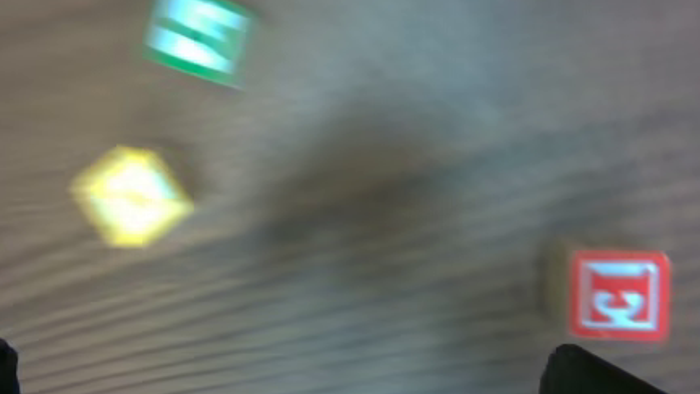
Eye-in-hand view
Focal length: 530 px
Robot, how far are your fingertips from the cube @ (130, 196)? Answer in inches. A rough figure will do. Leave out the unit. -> 5
